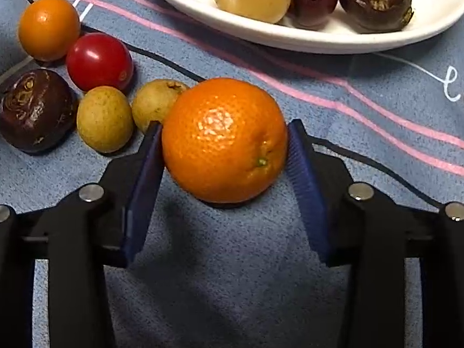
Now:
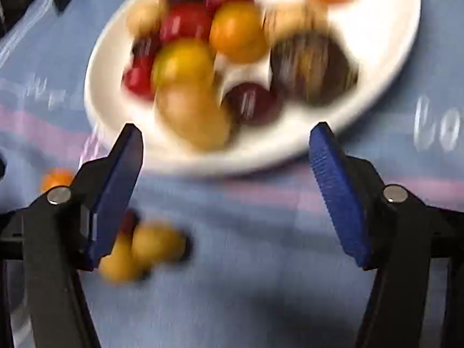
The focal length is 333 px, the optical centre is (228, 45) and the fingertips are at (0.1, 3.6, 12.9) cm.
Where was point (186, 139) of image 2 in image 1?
out of view
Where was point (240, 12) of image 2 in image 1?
out of view
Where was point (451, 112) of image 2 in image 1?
out of view
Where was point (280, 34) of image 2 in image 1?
out of view
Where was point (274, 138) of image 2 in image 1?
[324, 34]
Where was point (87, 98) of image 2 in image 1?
out of view
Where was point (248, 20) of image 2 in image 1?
out of view
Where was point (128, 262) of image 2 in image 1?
[122, 116]
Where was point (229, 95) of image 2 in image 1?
out of view
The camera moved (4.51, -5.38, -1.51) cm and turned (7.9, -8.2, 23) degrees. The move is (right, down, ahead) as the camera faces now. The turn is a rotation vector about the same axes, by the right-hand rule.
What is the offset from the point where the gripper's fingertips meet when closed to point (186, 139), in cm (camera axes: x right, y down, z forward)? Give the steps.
Same point in image 1: out of view, so can't triangulate
Estimated depth ≈ 16.2 cm
Right of the camera = (x − centre x) × depth / focal length = (186 − 228) × 16.2 / 333 = -2.0 cm
Down from the camera = (y − centre y) × depth / focal length = (139 − 45) × 16.2 / 333 = 4.6 cm
Offset = (right, down, depth) − fingertips = (-2.0, 4.6, 16.2) − (0.1, 3.6, 12.9) = (-2.1, 1.0, 3.3) cm
If I closed now, would that point be between the fingertips? no
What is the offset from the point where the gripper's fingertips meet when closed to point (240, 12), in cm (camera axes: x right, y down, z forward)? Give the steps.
Same point in image 1: out of view, so can't triangulate
Estimated depth ≈ 21.4 cm
Right of the camera = (x − centre x) × depth / focal length = (240 − 228) × 21.4 / 333 = 0.8 cm
Down from the camera = (y − centre y) × depth / focal length = (12 − 45) × 21.4 / 333 = -2.1 cm
Offset = (right, down, depth) − fingertips = (0.8, -2.1, 21.4) − (0.1, 3.6, 12.9) = (0.7, -5.7, 8.5) cm
If I closed now, would that point be between the fingertips? no
